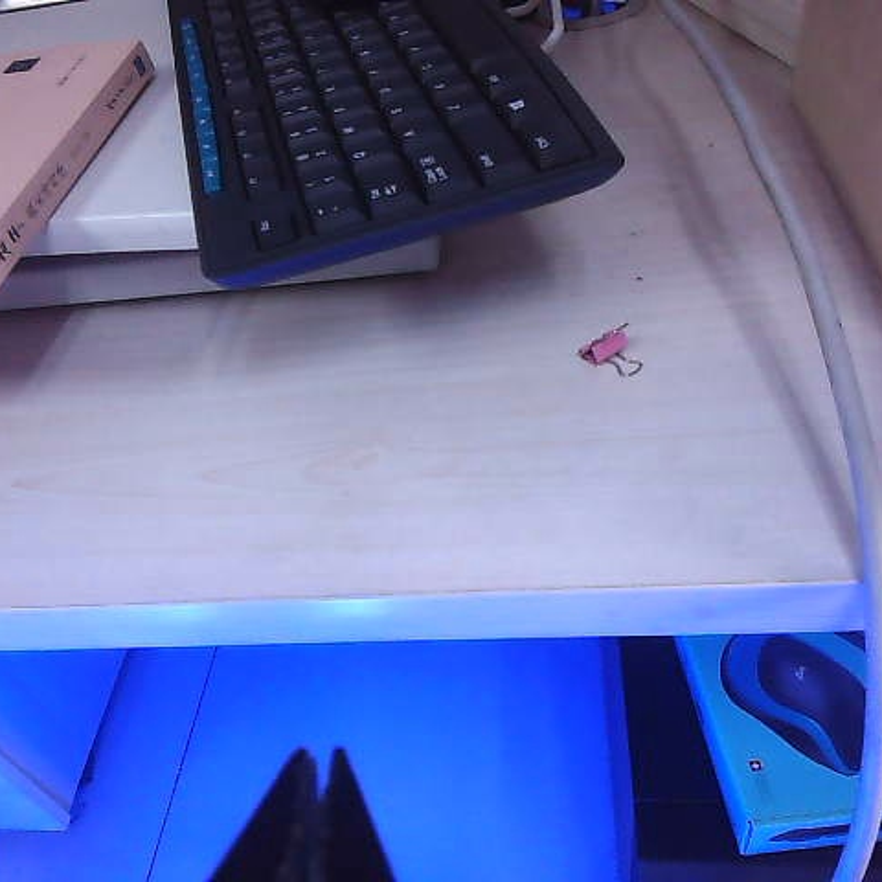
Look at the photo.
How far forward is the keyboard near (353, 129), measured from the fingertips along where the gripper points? 260 millimeters
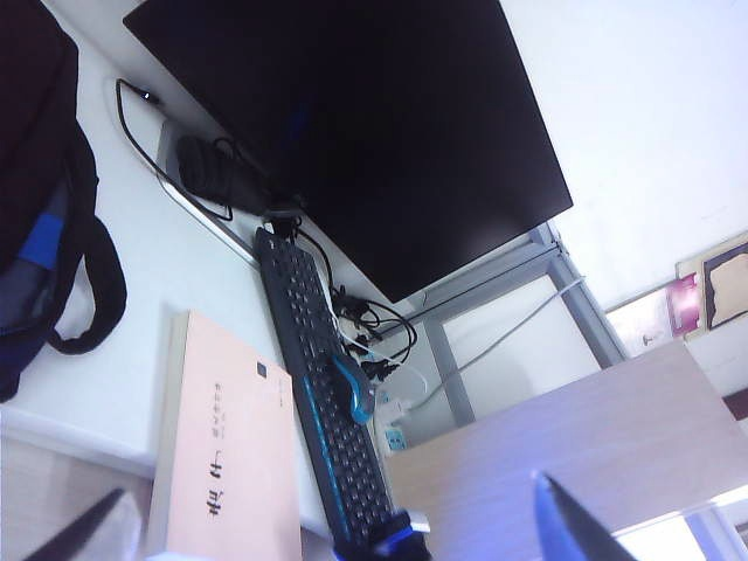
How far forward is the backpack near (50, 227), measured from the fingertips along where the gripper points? 244 millimeters
